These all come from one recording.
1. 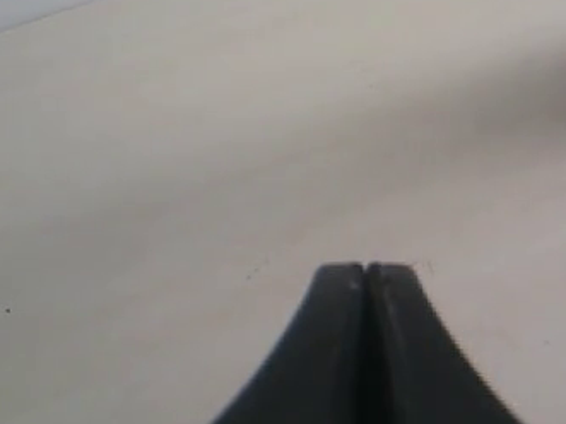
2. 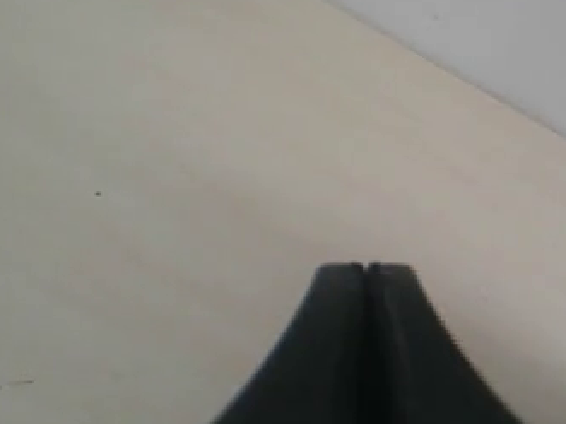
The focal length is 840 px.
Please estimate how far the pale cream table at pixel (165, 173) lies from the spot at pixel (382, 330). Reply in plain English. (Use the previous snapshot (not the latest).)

My estimate is 377 mm.

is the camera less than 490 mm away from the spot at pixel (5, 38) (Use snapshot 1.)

No

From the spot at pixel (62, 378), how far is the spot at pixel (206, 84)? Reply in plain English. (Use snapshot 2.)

Close to 221 mm.

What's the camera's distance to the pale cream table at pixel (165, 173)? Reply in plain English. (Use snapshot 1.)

465 mm or so.

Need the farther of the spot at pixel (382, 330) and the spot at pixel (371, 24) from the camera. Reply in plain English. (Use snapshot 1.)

The spot at pixel (371, 24), I'd say.

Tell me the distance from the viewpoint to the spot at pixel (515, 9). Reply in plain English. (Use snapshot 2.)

Close to 609 mm.

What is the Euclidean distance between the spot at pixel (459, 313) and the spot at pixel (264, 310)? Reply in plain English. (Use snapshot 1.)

Close to 85 mm.

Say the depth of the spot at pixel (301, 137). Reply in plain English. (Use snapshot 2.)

507 mm from the camera.

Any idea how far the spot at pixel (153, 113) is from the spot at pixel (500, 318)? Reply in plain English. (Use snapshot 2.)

Roughly 220 mm in a straight line.

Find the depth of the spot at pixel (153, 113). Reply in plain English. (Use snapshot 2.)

Around 466 mm.

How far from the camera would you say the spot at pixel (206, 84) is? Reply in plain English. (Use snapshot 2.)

506 mm from the camera.

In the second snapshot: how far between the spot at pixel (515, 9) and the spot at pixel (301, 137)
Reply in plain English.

I get 220 mm.

